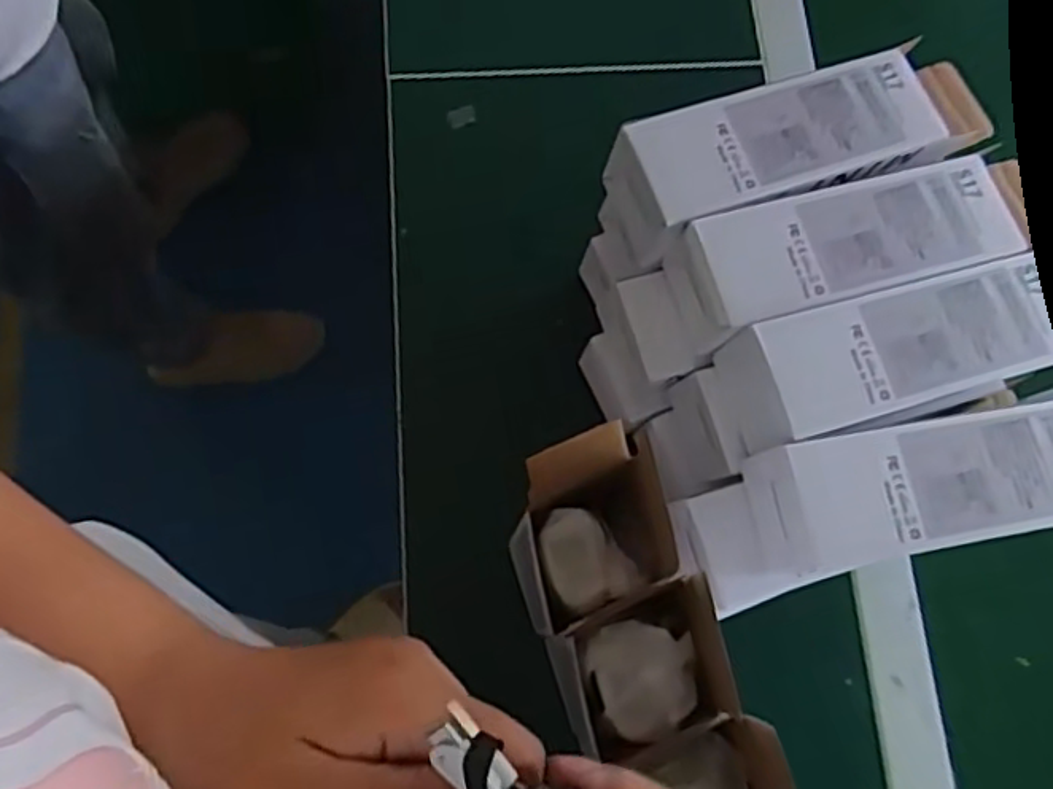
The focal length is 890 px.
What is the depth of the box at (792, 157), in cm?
50.5
